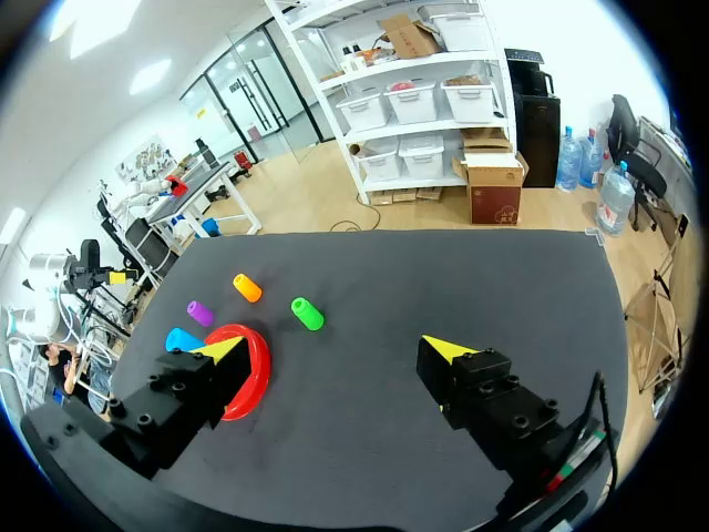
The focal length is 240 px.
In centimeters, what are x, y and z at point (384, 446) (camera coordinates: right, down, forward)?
(4.8, 20.7, 19.5)

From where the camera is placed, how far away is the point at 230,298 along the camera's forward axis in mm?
464

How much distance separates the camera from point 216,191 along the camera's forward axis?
349.0 centimetres

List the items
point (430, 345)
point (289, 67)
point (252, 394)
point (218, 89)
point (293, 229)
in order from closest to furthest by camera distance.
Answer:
1. point (430, 345)
2. point (252, 394)
3. point (293, 229)
4. point (289, 67)
5. point (218, 89)

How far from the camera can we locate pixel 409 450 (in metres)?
0.18

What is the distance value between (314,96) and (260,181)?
5.898 ft

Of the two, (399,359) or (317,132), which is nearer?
(399,359)

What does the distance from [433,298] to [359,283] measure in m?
0.12

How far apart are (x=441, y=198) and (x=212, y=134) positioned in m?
4.95

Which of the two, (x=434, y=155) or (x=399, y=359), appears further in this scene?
(x=434, y=155)

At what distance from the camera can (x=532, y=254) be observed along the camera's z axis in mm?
268

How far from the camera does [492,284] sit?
0.27 metres

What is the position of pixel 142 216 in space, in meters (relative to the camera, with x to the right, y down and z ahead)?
(-2.070, -0.442, 1.753)

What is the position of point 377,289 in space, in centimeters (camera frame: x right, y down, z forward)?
(5.3, 4.6, 34.5)

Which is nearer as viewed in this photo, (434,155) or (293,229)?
(434,155)

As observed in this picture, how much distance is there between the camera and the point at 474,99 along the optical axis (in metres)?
0.89

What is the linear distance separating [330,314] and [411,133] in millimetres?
1720

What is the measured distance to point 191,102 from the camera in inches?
134.38

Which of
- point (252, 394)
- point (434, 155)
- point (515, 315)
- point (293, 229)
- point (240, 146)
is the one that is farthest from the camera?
point (240, 146)

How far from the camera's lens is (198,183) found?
1.67 m

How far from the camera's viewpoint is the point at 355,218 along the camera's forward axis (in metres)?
1.79

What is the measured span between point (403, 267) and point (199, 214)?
304.7 cm

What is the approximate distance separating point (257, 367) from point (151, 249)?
82.54 inches
